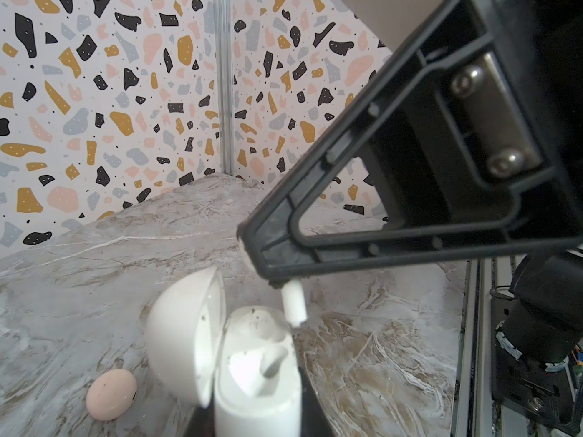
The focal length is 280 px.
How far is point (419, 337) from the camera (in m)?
0.39
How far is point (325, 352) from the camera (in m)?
0.36
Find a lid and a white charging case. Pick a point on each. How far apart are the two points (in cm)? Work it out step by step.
Lid: at (184, 332), depth ≈ 6.8 cm
White charging case: at (258, 397), depth ≈ 6.2 cm
Difference in the image plane ≈ 2.1 cm
Depth difference = 6.8 - 6.2 = 0.6 cm
Total distance = √(difference in the image plane² + depth difference²) = √(2.1² + 0.6²) = 2.2 cm
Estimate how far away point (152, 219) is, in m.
0.65
